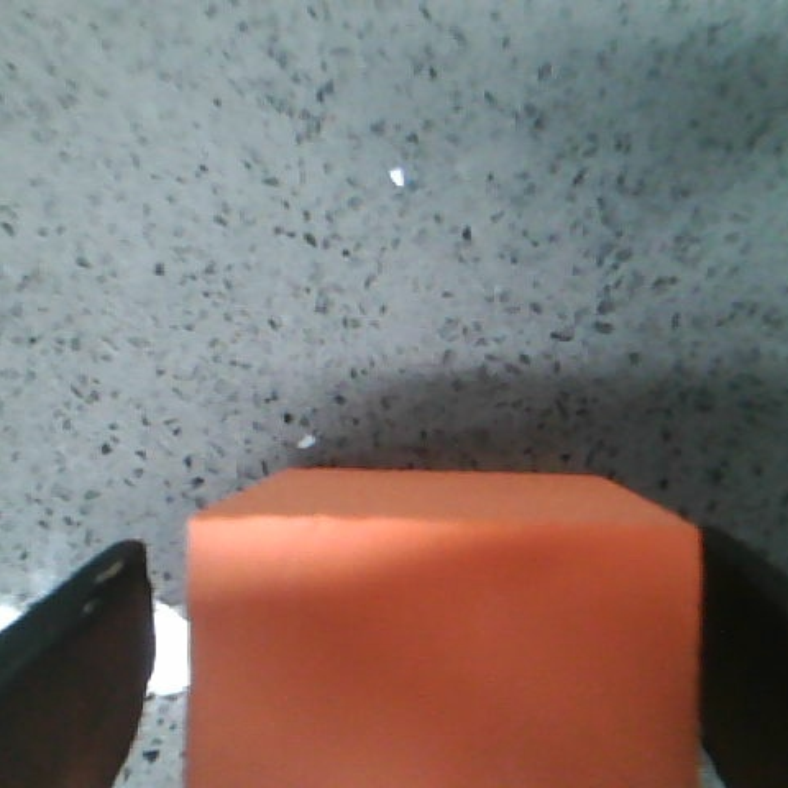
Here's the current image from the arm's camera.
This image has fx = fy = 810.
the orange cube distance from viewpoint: 0.09 m
